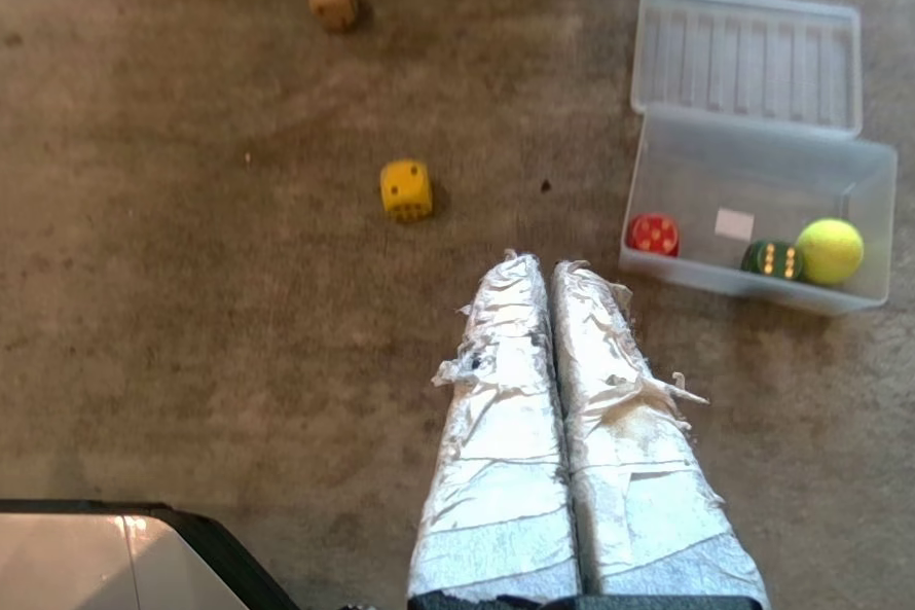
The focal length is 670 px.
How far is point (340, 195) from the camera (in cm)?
75.7
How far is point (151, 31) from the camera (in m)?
0.823
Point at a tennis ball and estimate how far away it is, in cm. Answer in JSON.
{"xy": [831, 247], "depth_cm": 67.0}
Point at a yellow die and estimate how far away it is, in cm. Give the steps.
Position in the image: (406, 182)
Opposite edges: (402, 161), (410, 220)
Size in the image = sqrt((410 - 402)**2 + (220 - 161)**2) = 60 px
Real size ~ 6.3 cm
Depth = focal length * real size / size in the image = 670 * 6.3 / 60 = 70.3 cm
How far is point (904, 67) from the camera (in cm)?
79.7
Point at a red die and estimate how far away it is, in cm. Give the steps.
Position in the image: (653, 228)
Opposite edges: (628, 227), (679, 237)
Size in the image = sqrt((679 - 628)**2 + (237 - 227)**2) = 52 px
Real size ~ 5.3 cm
Depth = focal length * real size / size in the image = 670 * 5.3 / 52 = 68.3 cm
